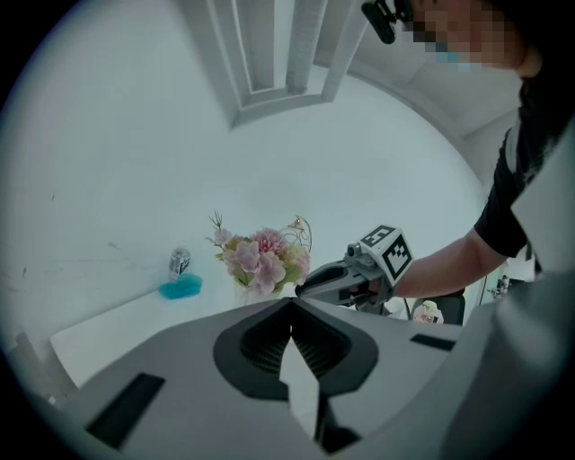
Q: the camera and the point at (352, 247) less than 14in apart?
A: yes
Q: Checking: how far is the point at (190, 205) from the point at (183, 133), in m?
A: 0.29m
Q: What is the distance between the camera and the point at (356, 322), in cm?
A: 6cm
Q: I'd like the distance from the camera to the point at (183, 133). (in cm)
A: 34cm
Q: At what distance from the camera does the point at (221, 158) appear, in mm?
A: 601mm
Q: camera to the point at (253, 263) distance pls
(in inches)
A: 5in
